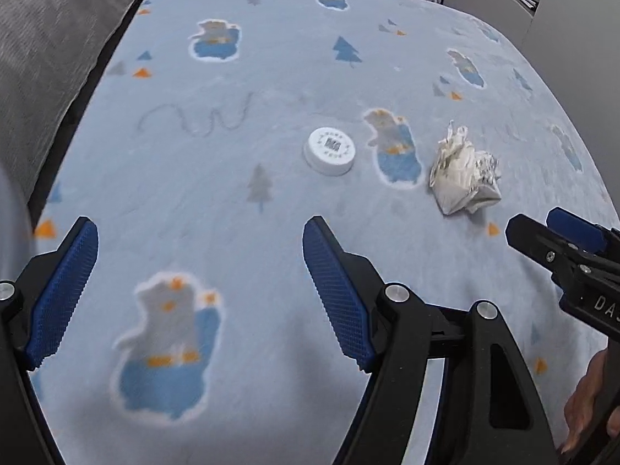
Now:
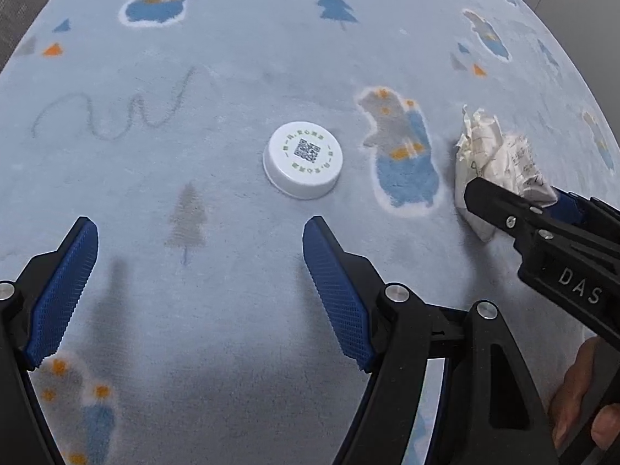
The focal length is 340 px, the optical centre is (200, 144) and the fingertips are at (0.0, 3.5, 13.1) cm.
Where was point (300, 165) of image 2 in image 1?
[329, 152]
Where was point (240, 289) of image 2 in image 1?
[296, 226]
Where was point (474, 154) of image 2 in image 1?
[447, 152]
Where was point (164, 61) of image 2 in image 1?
[230, 86]
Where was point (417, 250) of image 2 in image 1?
[407, 208]
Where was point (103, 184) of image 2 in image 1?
[200, 164]
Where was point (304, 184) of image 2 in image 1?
[332, 164]
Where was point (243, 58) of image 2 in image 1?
[284, 86]
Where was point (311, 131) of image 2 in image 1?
[334, 133]
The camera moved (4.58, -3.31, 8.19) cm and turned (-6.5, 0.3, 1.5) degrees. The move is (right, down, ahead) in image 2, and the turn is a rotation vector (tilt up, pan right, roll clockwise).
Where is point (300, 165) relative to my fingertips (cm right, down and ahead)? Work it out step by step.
In image 1: (329, 152)
Lens distortion: small
Without the rotation = (329, 152) rotated by (6.5, -0.3, -1.5) degrees = (327, 110)
Shift in y = 110 − 165 = -55 px
Pixels from centre = 110 − 144 = -34 px
Depth = (focal length × move down − pixels from centre × move ahead) / shift = (340 × (-3.31) − (-34) × 8.19) / (-55) = (-1125.4 − (-278.46)) / (-55) = -846.94 / (-55) = 15.4 cm
Right of the camera = (x − centre x) × depth / focal length = (300 − 200) × 15.4 / 340 = 4.5 cm
Down from the camera = (y − centre y) × depth / focal length = (165 − 144) × 15.4 / 340 = 1.0 cm
Offset = (right, down, depth) − fingertips = (4.5, 1.0, 15.4) − (0.0, 3.5, 13.1) = (4.5, -2.5, 2.3) cm
Would the fingertips close on that exact spot? no
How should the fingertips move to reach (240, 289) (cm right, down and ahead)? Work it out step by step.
In image 1: (296, 226)
Lens distortion: small
Without the rotation = (296, 226) rotated by (6.5, -0.3, -1.5) degrees = (294, 184)
Shift in y = 184 − 289 = -105 px
Pixels from centre = 184 − 144 = 40 px
Depth = (focal length × move down − pixels from centre × move ahead) / shift = (340 × (-3.31) − 40 × 8.19) / (-105) = (-1125.4 − 327.6) / (-105) = -1453 / (-105) = 13.8 cm
Right of the camera ≈ 1.8 cm
Down from the camera ≈ 6.4 cm
Offset = (right, down, depth) − fingertips = (1.8, 6.4, 13.8) − (0.0, 3.5, 13.1) = (1.8, 2.9, 0.7) cm
Would the fingertips close on that exact spot? no
